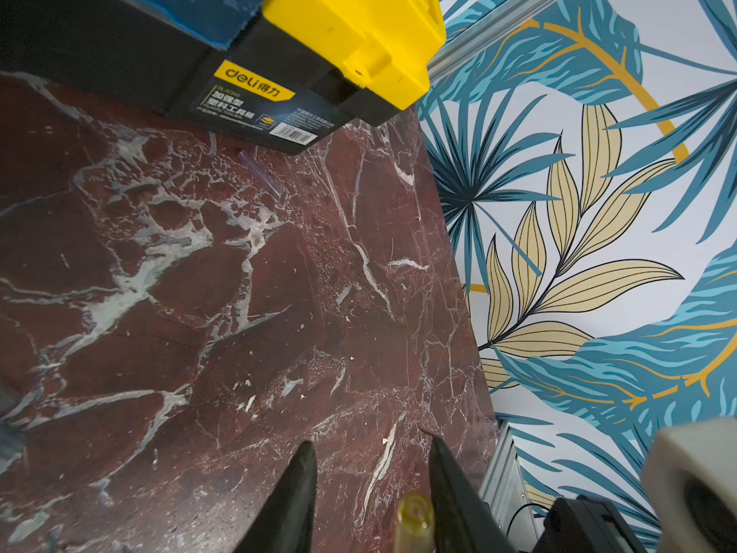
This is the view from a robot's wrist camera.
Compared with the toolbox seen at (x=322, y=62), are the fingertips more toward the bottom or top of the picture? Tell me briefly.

The fingertips are closer to the bottom edge than the toolbox seen at (x=322, y=62).

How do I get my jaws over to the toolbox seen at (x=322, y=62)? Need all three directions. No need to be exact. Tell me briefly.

3 cm left, 11 cm up and 16 cm forward, gripper frame.

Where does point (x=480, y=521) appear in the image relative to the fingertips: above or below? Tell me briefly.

In the image, point (x=480, y=521) is below the fingertips.

